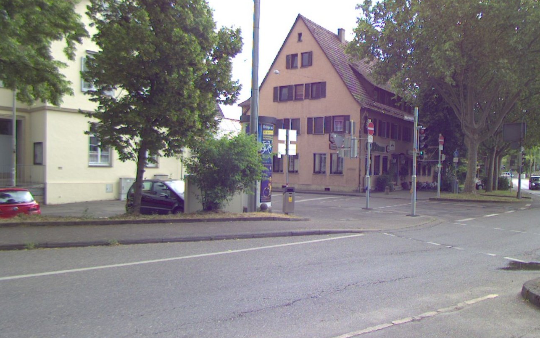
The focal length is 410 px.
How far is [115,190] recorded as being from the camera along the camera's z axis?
78.6 feet

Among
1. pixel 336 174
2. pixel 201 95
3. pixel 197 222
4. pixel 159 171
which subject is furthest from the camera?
pixel 336 174

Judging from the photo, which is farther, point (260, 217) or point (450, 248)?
point (260, 217)

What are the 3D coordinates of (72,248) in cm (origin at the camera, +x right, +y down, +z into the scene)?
(-350, 136, 779)

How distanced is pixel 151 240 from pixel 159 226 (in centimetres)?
97

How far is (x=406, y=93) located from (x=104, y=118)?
27.1 m

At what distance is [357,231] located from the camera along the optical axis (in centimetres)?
1039

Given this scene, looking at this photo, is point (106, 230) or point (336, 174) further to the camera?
point (336, 174)

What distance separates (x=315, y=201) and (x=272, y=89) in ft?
57.6

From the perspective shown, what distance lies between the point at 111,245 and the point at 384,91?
33.5 metres

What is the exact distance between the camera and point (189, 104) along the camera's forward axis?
11111mm

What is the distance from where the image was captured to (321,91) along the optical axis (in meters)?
34.0

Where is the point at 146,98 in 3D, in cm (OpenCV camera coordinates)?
(-338, -187, 1200)

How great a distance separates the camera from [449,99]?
33.0 m

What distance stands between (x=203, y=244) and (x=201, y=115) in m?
4.82

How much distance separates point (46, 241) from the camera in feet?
26.6

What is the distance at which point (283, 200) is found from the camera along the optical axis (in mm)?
14133

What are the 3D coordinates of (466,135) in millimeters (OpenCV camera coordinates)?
(13521, -2215, 27263)

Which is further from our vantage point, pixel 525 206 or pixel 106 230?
pixel 525 206

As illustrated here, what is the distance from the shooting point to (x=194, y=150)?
40.7 ft

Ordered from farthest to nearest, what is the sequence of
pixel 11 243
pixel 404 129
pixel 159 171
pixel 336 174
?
pixel 404 129, pixel 336 174, pixel 159 171, pixel 11 243

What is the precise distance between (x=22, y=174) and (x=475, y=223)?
22.2 m

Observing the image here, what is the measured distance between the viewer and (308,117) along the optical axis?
114ft
